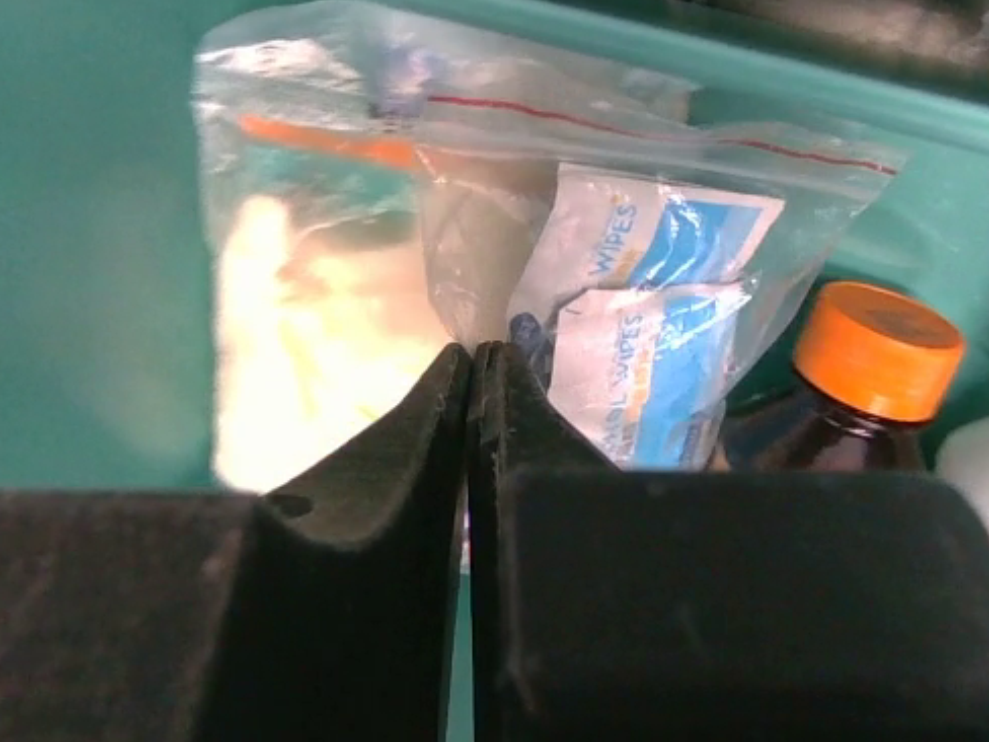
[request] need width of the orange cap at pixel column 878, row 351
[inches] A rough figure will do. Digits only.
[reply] 1
